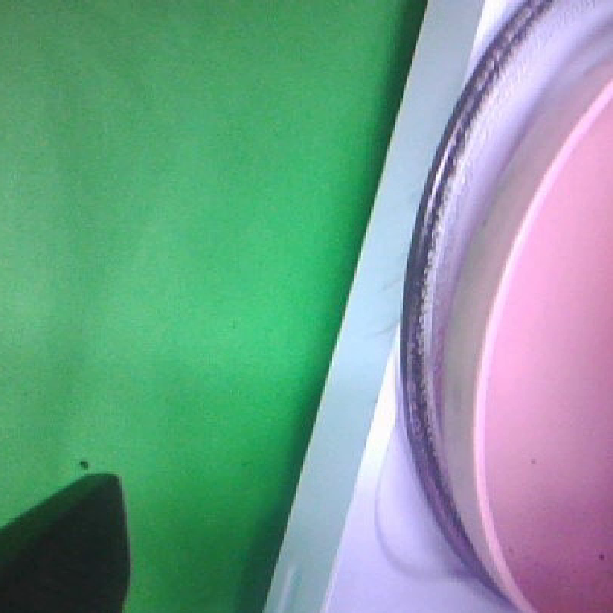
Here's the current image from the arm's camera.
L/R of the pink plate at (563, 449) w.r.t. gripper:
right
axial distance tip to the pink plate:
4.4 inches
